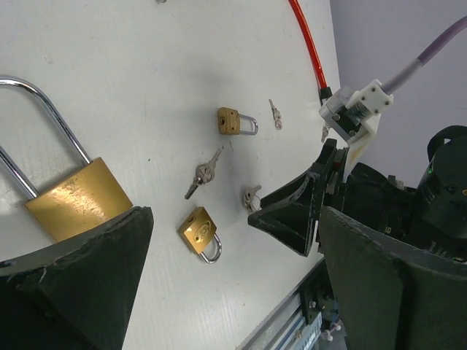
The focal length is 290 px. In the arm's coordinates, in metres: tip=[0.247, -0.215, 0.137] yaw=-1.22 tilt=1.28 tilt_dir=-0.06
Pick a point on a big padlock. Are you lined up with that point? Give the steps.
Big padlock: pixel (90, 197)
Where the gripper would land if lowered vertically: (110, 218)
Gap right in the image ≈ -0.025 m
Gap up in the image ≈ 0.012 m
Image right, in the arm's axes = (cos(yaw), sin(yaw)) = (cos(-1.22), sin(-1.22)) = (0.344, -0.939)
Image up, in the arm's axes = (-sin(yaw), cos(yaw)) = (0.939, 0.344)
Move = gap right * image right + gap up * image up = -0.025 * (0.344, -0.939) + 0.012 * (0.939, 0.344) = (0.003, 0.028) m
Target = tip + move = (0.247, -0.215) + (0.003, 0.028) = (0.250, -0.187) m
Distance to move = sqrt(0.003^2 + 0.028^2) = 0.028 m
Lined up (within 0.02 m)? 0.028 >= 0.02, so no
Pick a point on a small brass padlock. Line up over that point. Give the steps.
Small brass padlock: pixel (197, 231)
Where the gripper would land if lowered vertically: (110, 218)
Gap right in the image ≈ 0.083 m
Gap up in the image ≈ -0.009 m
Image right, in the arm's axes = (cos(yaw), sin(yaw)) = (cos(-1.22), sin(-1.22)) = (0.344, -0.939)
Image up, in the arm's axes = (-sin(yaw), cos(yaw)) = (0.939, 0.344)
Move = gap right * image right + gap up * image up = 0.083 * (0.344, -0.939) + (-0.009) * (0.939, 0.344) = (0.020, -0.081) m
Target = tip + move = (0.247, -0.215) + (0.020, -0.081) = (0.267, -0.296) m
Distance to move = sqrt(0.020^2 + (-0.081)^2) = 0.083 m
Lined up already (within 0.02 m)? 0.083 >= 0.02, so no
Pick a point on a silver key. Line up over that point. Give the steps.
Silver key: pixel (205, 170)
Where the gripper would land if lowered vertically: (110, 218)
Gap right in the image ≈ 0.097 m
Gap up in the image ≈ 0.054 m
Image right, in the arm's axes = (cos(yaw), sin(yaw)) = (cos(-1.22), sin(-1.22)) = (0.344, -0.939)
Image up, in the arm's axes = (-sin(yaw), cos(yaw)) = (0.939, 0.344)
Move = gap right * image right + gap up * image up = 0.097 * (0.344, -0.939) + 0.054 * (0.939, 0.344) = (0.084, -0.073) m
Target = tip + move = (0.247, -0.215) + (0.084, -0.073) = (0.331, -0.288) m
Distance to move = sqrt(0.084^2 + (-0.073)^2) = 0.111 m
Lined up already (within 0.02 m)? 0.111 >= 0.02, so no
